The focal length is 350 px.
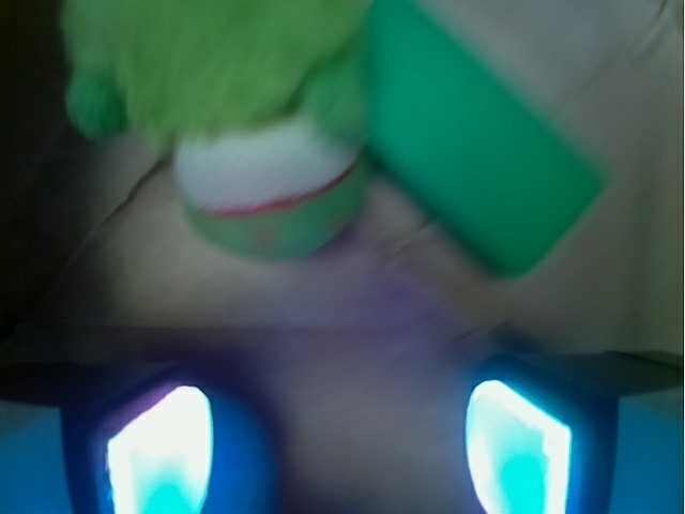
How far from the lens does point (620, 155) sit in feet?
0.263

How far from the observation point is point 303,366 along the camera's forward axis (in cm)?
9.1

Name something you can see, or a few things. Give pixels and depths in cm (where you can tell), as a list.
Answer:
- flat green block (472, 151): 6.9 cm
- green plush toy (247, 118)

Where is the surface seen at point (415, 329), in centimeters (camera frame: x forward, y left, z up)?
(8.7, -2.2, -1.7)

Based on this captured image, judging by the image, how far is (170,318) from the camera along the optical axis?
9.1 cm

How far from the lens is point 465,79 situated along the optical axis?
0.067m

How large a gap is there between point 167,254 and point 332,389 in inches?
2.14

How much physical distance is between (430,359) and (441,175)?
4.6 centimetres

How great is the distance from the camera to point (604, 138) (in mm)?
80

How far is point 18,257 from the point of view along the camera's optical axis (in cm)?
9.1

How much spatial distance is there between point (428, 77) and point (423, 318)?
0.054m

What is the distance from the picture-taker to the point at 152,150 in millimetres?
85

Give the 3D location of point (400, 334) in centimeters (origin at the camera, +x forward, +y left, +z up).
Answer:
(8.8, -1.9, -1.8)

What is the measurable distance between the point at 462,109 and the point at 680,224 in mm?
69

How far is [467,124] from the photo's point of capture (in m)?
0.068
